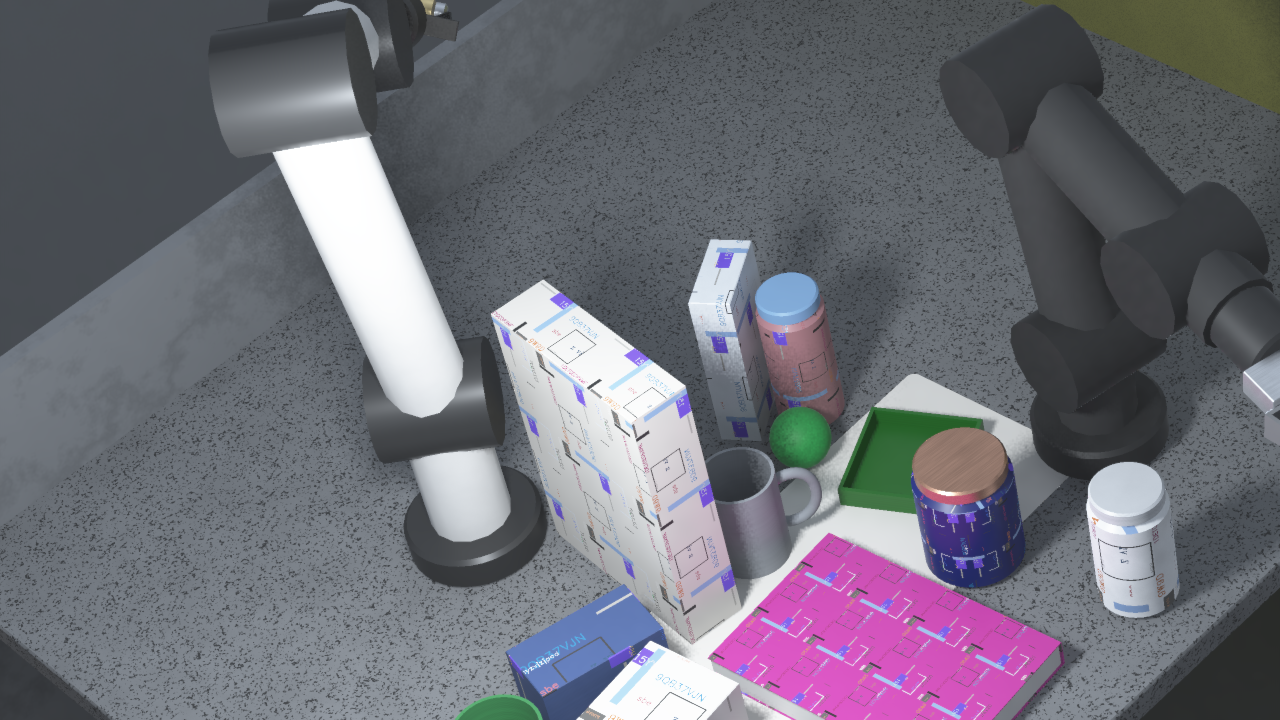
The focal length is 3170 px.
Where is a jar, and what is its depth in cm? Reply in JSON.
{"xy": [967, 507], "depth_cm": 268.1}
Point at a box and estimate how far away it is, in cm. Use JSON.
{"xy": [732, 339], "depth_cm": 284.9}
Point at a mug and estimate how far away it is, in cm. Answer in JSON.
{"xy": [756, 509], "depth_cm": 275.6}
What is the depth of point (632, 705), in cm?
263.4
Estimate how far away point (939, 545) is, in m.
2.722
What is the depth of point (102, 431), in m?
3.091
